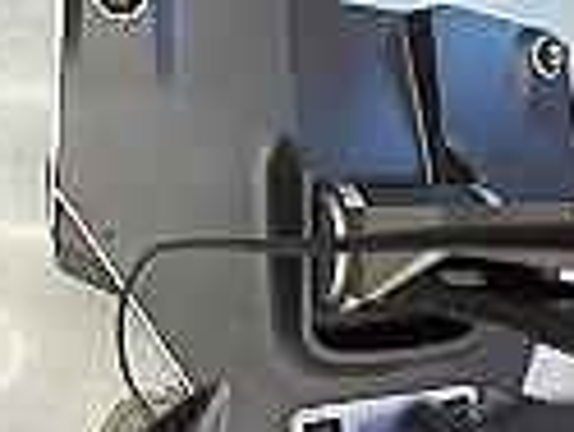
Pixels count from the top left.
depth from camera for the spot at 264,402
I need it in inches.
15.4 in or so.
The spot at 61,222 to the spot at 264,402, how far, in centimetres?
24.8 cm or so.
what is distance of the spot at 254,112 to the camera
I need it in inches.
The camera is 16.8 in from the spot at 254,112.
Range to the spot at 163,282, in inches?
Roughly 14.9 in from the viewpoint.
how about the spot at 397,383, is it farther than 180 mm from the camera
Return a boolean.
true
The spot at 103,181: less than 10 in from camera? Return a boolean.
false
